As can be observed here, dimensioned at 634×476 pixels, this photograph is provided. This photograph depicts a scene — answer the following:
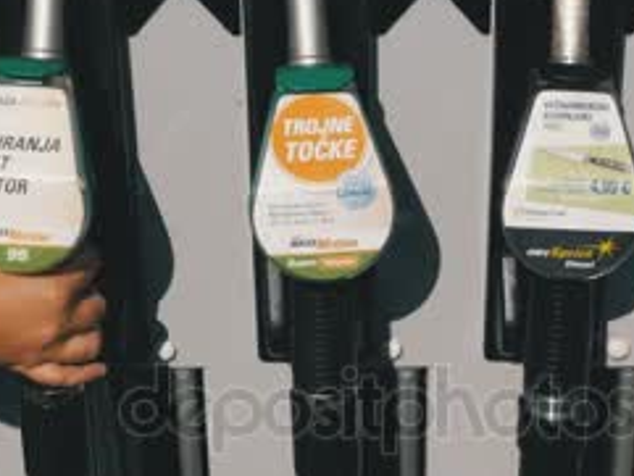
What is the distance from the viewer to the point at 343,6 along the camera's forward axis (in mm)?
1001

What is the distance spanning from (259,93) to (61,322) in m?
0.19

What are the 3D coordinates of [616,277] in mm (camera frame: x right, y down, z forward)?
(202, 27, 1101)

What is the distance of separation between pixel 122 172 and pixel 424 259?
0.68ft

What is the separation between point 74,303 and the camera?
1042 mm

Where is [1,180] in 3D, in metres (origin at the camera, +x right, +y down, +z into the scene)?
(-0.18, -0.03, 0.95)

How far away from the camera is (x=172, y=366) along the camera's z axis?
1.14m

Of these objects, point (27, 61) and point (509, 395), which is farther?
point (509, 395)

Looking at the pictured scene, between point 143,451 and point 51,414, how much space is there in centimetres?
14

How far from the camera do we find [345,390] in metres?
1.04

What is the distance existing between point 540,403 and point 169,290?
0.26 m

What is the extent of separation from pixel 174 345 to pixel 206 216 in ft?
0.32

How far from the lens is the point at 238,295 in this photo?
3.65ft

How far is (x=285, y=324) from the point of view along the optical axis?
43.6 inches

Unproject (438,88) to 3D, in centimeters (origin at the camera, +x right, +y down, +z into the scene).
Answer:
(8, -10, 104)

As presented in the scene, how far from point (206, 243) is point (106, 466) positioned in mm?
209

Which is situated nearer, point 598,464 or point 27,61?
point 27,61

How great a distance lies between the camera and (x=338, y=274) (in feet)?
3.15

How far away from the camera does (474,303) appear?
111 cm

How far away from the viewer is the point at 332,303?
3.29 ft
